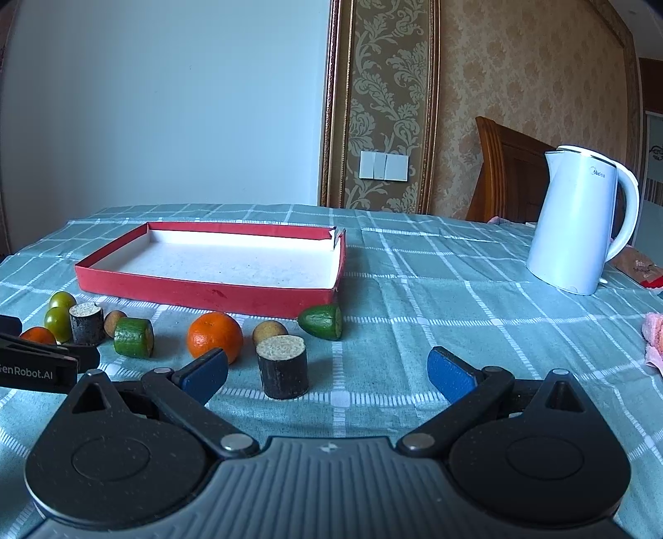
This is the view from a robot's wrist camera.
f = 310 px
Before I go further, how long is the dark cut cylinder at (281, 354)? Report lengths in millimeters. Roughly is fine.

45 mm

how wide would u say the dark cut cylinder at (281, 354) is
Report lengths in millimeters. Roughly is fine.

32 mm

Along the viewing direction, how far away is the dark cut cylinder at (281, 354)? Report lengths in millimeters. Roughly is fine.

195 mm

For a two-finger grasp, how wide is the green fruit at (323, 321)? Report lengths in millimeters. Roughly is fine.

39 mm

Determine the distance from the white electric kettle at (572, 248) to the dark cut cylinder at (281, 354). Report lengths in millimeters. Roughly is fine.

471 mm

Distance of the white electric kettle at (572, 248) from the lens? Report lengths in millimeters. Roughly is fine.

383 mm

